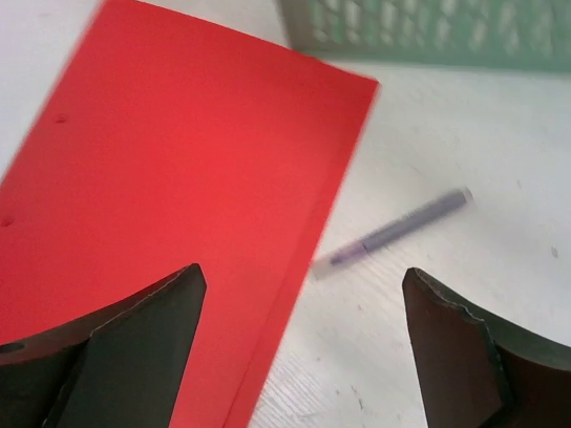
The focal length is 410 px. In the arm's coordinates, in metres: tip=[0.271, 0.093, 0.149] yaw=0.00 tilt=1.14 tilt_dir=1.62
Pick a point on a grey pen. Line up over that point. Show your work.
Grey pen: pixel (453, 200)
Going straight down, the gripper lands at: (332, 303)
Gap right in the picture ≈ 0.084 m
Gap up in the picture ≈ 0.070 m
Picture right, in the arm's axes = (cos(yaw), sin(yaw)) = (cos(0.00), sin(0.00)) = (1.000, 0.000)
Picture up, in the arm's axes = (-sin(yaw), cos(yaw)) = (0.000, 1.000)
Move = gap right × picture right + gap up × picture up = 0.084 × (1.000, 0.000) + 0.070 × (0.000, 1.000) = (0.084, 0.070) m
Target = tip + move = (0.271, 0.093) + (0.084, 0.070) = (0.355, 0.163) m
Distance to move = √(0.084² + 0.070²) = 0.109 m
Lined up to begin with (within 0.02 m)? 0.109 ≥ 0.02, so no
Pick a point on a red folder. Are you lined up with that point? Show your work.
Red folder: pixel (188, 141)
Going straight down, the gripper lands at: (332, 303)
Gap right in the picture ≈ -0.107 m
Gap up in the picture ≈ 0.119 m
Picture right, in the arm's axes = (cos(yaw), sin(yaw)) = (cos(0.00), sin(0.00)) = (1.000, 0.000)
Picture up, in the arm's axes = (-sin(yaw), cos(yaw)) = (0.000, 1.000)
Move = gap right × picture right + gap up × picture up = -0.107 × (1.000, 0.000) + 0.119 × (0.000, 1.000) = (-0.107, 0.119) m
Target = tip + move = (0.271, 0.093) + (-0.107, 0.119) = (0.164, 0.212) m
Distance to move = √((-0.107)² + 0.119²) = 0.160 m
Lined up (within 0.02 m)? 0.160 ≥ 0.02, so no
